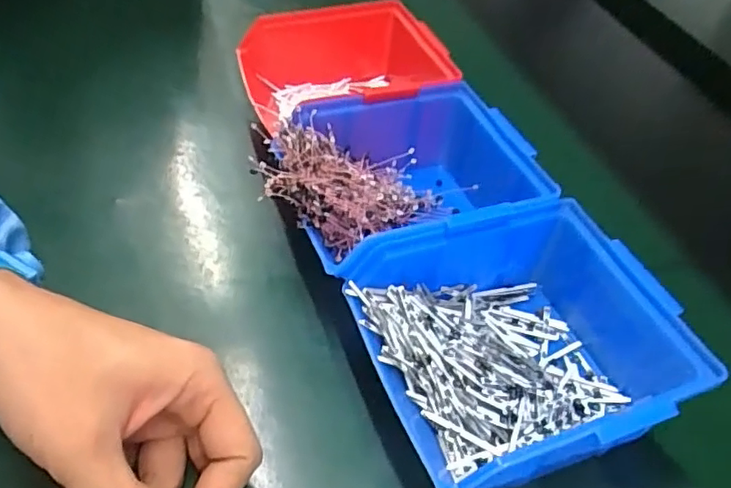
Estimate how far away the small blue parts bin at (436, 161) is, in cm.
35.7
